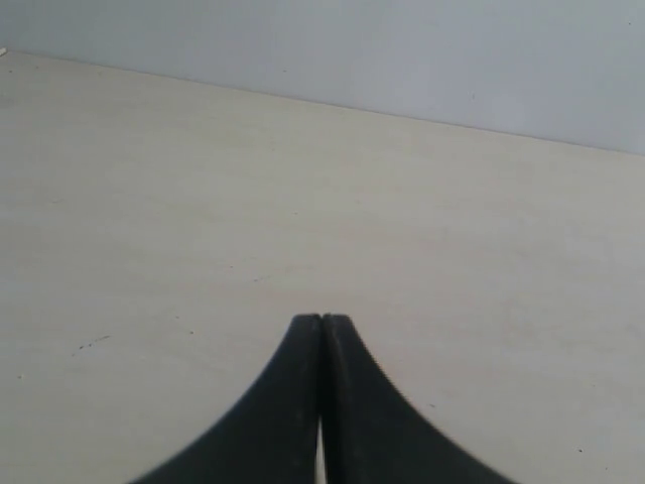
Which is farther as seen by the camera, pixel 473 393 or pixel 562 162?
pixel 562 162

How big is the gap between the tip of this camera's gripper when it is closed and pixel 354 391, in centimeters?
3.8

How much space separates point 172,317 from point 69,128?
0.288m

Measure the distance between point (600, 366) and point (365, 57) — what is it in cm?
44.2

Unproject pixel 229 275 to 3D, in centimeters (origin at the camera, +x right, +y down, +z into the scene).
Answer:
(-7.0, 4.3, 38.1)

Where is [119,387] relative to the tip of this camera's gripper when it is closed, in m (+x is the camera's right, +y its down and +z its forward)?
(-0.119, 0.066, 0.173)

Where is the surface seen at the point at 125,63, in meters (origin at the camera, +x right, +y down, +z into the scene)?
(-0.254, -0.204, 0.652)

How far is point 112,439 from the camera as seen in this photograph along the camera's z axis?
10.56 inches

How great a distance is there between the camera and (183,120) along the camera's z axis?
575 mm

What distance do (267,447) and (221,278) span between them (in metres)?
0.320

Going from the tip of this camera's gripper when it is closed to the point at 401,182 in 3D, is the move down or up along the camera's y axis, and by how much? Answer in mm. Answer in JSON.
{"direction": "up", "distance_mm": 73}

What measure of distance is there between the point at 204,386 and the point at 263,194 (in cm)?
21.8

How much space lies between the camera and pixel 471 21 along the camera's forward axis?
24.08 inches

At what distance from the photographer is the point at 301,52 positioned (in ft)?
2.089

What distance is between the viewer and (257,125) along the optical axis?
0.595 m

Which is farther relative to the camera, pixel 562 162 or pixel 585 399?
pixel 562 162

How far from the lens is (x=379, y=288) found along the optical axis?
0.396 m

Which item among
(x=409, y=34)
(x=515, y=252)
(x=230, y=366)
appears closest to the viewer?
(x=230, y=366)

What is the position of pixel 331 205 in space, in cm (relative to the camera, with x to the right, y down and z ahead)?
(1.0, -1.4, 48.1)

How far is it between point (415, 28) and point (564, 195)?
0.877 feet

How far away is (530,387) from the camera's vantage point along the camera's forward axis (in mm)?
341

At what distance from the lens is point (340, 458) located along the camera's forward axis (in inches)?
2.71

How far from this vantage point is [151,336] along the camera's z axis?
1.067 feet

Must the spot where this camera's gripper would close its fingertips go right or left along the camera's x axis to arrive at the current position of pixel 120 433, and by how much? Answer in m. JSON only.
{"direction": "left", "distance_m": 0.110}

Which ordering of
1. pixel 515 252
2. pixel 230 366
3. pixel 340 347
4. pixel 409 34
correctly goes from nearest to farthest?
pixel 340 347 → pixel 230 366 → pixel 515 252 → pixel 409 34

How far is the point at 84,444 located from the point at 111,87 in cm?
46.8

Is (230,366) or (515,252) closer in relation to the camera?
(230,366)
